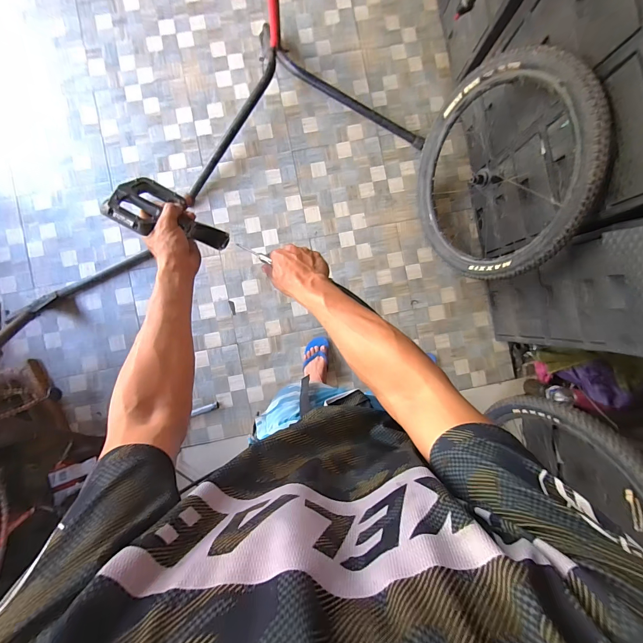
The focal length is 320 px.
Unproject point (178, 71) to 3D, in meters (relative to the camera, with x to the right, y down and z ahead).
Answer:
(-0.610, -1.064, 1.349)

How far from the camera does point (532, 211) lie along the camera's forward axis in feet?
3.60

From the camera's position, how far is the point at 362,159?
1399 millimetres

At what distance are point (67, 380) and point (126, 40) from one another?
1.45 m

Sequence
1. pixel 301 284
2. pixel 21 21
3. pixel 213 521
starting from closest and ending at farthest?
1. pixel 213 521
2. pixel 301 284
3. pixel 21 21

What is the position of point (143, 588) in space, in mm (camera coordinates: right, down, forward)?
(-107, 160, 190)

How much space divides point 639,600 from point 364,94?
1.69 meters

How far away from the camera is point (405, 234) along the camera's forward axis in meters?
1.41

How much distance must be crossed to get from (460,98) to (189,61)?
1120 millimetres

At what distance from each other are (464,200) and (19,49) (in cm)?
203.1

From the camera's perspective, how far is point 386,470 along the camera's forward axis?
11.48 inches

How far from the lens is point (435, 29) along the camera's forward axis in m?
1.40

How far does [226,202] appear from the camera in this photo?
1.37m

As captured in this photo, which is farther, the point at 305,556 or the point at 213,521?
the point at 213,521

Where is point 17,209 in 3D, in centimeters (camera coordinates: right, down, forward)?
(-124.9, -46.0, 130.3)

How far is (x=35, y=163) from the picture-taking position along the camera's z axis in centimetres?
130.3

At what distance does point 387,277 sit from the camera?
4.557 ft

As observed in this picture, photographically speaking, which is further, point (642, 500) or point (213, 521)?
point (642, 500)

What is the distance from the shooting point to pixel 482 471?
25.1cm

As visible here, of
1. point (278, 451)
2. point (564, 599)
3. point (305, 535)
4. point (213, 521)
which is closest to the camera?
point (564, 599)

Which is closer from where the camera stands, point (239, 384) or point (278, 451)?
point (278, 451)

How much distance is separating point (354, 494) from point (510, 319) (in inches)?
50.20

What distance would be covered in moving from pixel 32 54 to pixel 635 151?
223.3 cm
